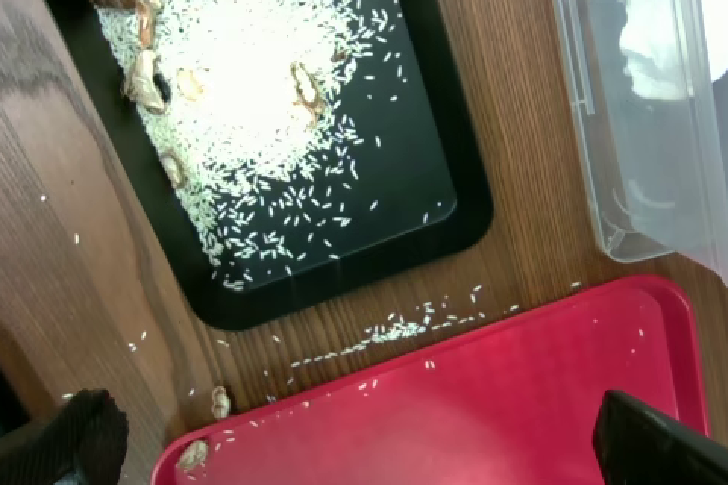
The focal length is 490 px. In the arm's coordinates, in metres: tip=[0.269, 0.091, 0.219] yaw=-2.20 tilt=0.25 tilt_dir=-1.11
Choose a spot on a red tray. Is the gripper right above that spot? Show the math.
Red tray: at (448, 431)
Going straight down, the gripper lands at: (317, 211)
Gap right in the image ~ 0.096 m
Gap up in the image ~ -0.171 m
Image right, in the arm's axes = (cos(yaw), sin(yaw)) = (cos(-2.20), sin(-2.20)) = (-0.589, -0.808)
Image up, in the arm's axes = (-sin(yaw), cos(yaw)) = (0.808, -0.589)
Move = gap right * image right + gap up * image up = 0.096 * (-0.589, -0.808) + (-0.171) * (0.808, -0.589) = (-0.195, 0.023) m
Target = tip + move = (0.269, 0.091) + (-0.195, 0.023) = (0.074, 0.114) m
Distance to move = sqrt((-0.195)**2 + 0.023**2) = 0.196 m
Lined up (within 0.02 m)? 0.196 >= 0.02, so no
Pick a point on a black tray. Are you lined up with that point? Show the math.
Black tray: at (422, 173)
Going straight down, the gripper lands at: (317, 211)
Gap right in the image ~ 0.067 m
Gap up in the image ~ 0.023 m
Image right, in the arm's axes = (cos(yaw), sin(yaw)) = (cos(-2.20), sin(-2.20)) = (-0.589, -0.808)
Image up, in the arm's axes = (-sin(yaw), cos(yaw)) = (0.808, -0.589)
Move = gap right * image right + gap up * image up = 0.067 * (-0.589, -0.808) + 0.023 * (0.808, -0.589) = (-0.021, -0.068) m
Target = tip + move = (0.269, 0.091) + (-0.021, -0.068) = (0.248, 0.023) m
Distance to move = sqrt((-0.021)**2 + (-0.068)**2) = 0.071 m
Lined up (within 0.02 m)? 0.071 >= 0.02, so no
